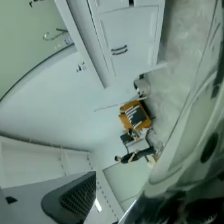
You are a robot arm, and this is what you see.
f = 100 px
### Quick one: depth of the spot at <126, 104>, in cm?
About 233.7 cm

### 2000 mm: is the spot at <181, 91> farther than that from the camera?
Nope

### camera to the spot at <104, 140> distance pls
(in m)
About 4.137 m

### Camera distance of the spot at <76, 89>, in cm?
About 151.1 cm

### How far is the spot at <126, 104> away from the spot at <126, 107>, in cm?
About 7.1 cm

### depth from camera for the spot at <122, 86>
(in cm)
About 184.2 cm

